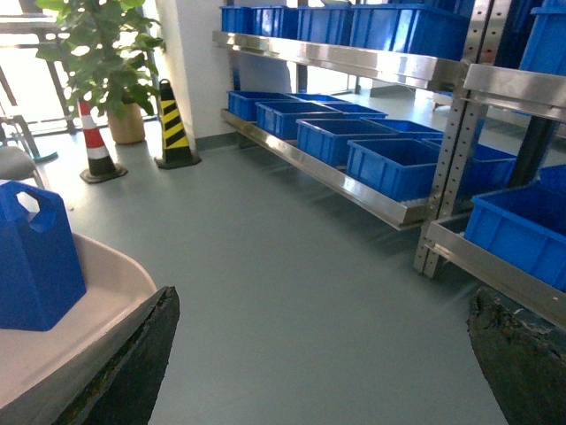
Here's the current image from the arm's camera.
the spot at [231, 33]/the spot at [156, 317] farther from lens ... the spot at [231, 33]
depth at the shelf seen at [354, 181] ... 1.57 meters
the spot at [58, 272]/the spot at [542, 173] closer to camera ... the spot at [58, 272]
the spot at [370, 204] / the shelf seen at [354, 181] distance ... 0.14 meters
the spot at [542, 173]–the spot at [156, 317] distance ... 1.72 meters
the spot at [291, 42] distance to camera ... 1.68 meters
